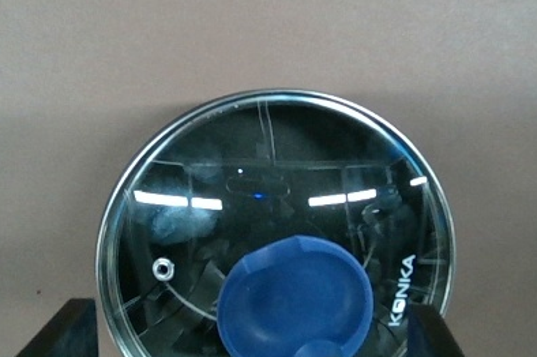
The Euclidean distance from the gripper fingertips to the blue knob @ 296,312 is 4.9 centimeters.
